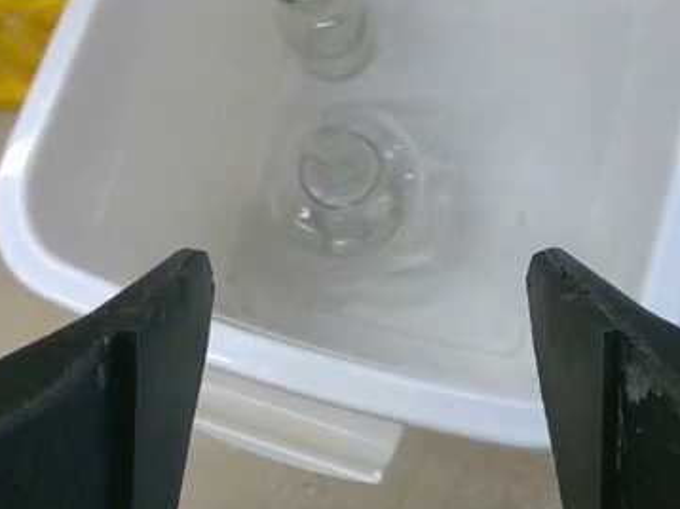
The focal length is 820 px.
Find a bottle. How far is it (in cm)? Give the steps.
Pixel: (325, 33)
Opposite edges: (280, 26), (366, 10)
Size in pixels = √((366 - 280)² + (26 - 10)²) = 87 px
True size ≈ 4.5 cm
Depth = focal length × true size / size in pixels = 820 × 4.5 / 87 = 42.4 cm
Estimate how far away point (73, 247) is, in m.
0.30
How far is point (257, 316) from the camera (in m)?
0.44
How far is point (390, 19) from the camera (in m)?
0.48
